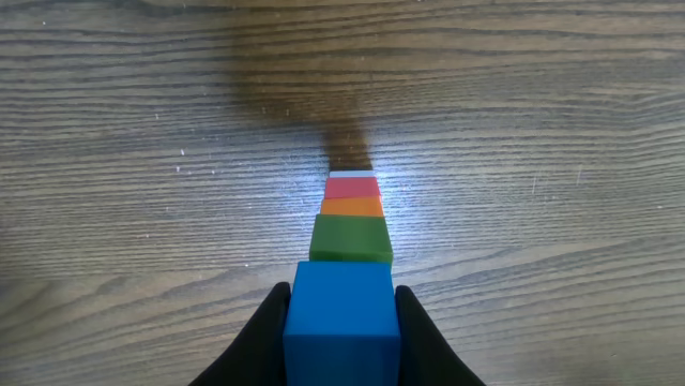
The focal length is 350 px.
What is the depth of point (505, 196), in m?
0.21
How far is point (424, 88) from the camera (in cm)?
18.9
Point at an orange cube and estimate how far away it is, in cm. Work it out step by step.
Location: (362, 205)
Edge pixels: (321, 207), (381, 207)
Size in pixels = 381 − 321 = 60 px
Actual size ≈ 2.3 cm
Distance = focal length × actual size / size in pixels = 350 × 2.3 / 60 = 13.4 cm
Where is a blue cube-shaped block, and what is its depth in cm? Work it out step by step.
Location: (340, 336)
Edge pixels: (286, 323), (397, 323)
Size in pixels = 397 − 286 = 111 px
Actual size ≈ 2.4 cm
Distance = focal length × actual size / size in pixels = 350 × 2.4 / 111 = 7.6 cm
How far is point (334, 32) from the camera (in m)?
0.18
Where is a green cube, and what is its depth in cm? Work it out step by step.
Location: (350, 239)
Edge pixels: (313, 237), (390, 240)
Size in pixels = √((390 − 313)² + (240 − 237)²) = 77 px
Actual size ≈ 2.5 cm
Distance = focal length × actual size / size in pixels = 350 × 2.5 / 77 = 11.4 cm
